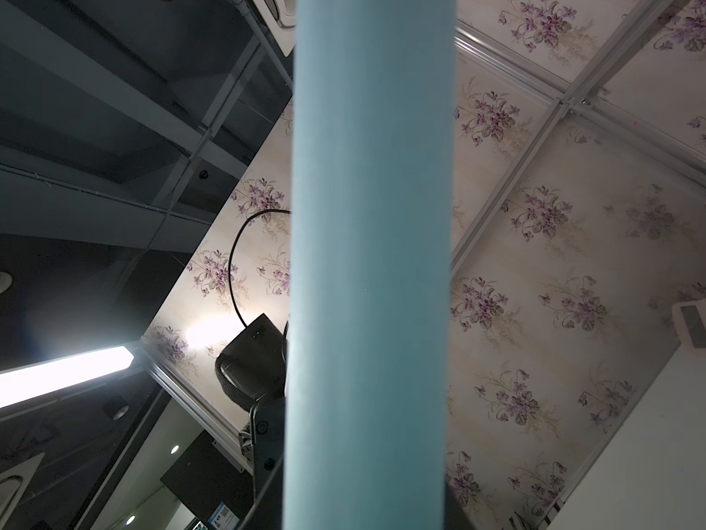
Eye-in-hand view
**nearer the camera? the surface at column 662, row 373 or the surface at column 497, row 427**
the surface at column 662, row 373

**quick check: the surface at column 586, row 466 or the surface at column 172, row 128 closer to cam?**
the surface at column 586, row 466

**Pick the farther one: the surface at column 615, row 333 or the surface at column 71, row 48.**
the surface at column 71, row 48

